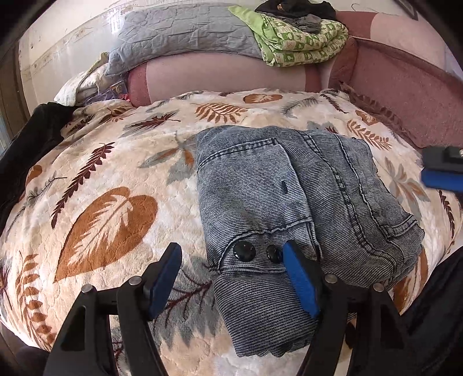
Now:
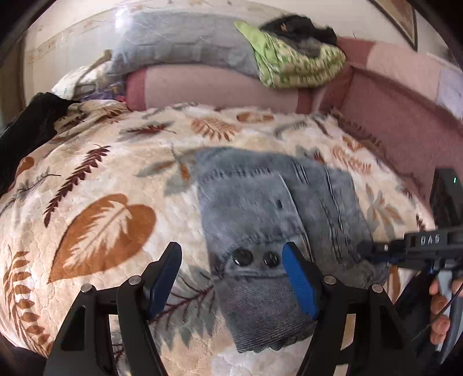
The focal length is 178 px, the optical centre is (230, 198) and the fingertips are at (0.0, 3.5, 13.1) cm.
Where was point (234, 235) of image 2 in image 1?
[233, 225]
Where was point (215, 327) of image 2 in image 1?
[219, 325]
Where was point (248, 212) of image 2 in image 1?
[249, 198]
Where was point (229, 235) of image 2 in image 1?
[228, 225]
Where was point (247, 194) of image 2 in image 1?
[248, 178]
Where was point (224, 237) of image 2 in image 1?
[223, 227]
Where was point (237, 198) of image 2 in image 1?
[237, 182]
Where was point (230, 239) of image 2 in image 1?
[230, 230]
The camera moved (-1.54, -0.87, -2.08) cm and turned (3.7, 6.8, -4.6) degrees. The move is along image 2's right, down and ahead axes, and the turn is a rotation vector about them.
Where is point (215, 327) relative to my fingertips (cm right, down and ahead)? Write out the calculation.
Match in image 1: (219, 325)
Lens distortion: significant, but it mostly cancels in the depth
Corrected for the turn = (219, 325) rotated by (-3.7, -6.8, 4.6) degrees = (185, 344)
Disparity in x = 185 - 215 = -30 px
Pixels from centre = 185 - 230 = -45 px
Depth = (focal length * move right - pixels from centre * move ahead) / disparity = (178 * (-1.54) - (-45) * (-2.08)) / (-30) = (-274.12 - 93.6) / (-30) = -367.72 / (-30) = 12.3 cm
Right of the camera: about -1.3 cm
Down from the camera: about 11.1 cm
Offset = (right, down, depth) - fingertips = (-1.3, 11.1, 12.3) - (0.0, 3.5, 13.1) = (-1.3, 7.6, -0.8) cm
Between the fingers? no
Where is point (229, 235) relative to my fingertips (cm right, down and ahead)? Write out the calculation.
Match in image 1: (228, 225)
Lens distortion: small
Corrected for the turn = (228, 225) rotated by (-3.7, -6.8, 4.6) degrees = (204, 236)
Disparity in x = 204 - 229 = -25 px
Pixels from centre = 204 - 230 = -26 px
Depth = (focal length * move right - pixels from centre * move ahead) / disparity = (178 * (-1.54) - (-26) * (-2.08)) / (-25) = (-274.12 - 54.08) / (-25) = -328.2 / (-25) = 13.1 cm
Right of the camera = (x - centre x) * depth / focal length = (229 - 230) * 13.1 / 178 = -0.1 cm
Down from the camera = (y - centre y) * depth / focal length = (235 - 198) * 13.1 / 178 = 2.7 cm
Offset = (right, down, depth) - fingertips = (-0.1, 2.7, 13.1) - (0.0, 3.5, 13.1) = (-0.1, -0.8, 0.0) cm
Between the fingers? yes
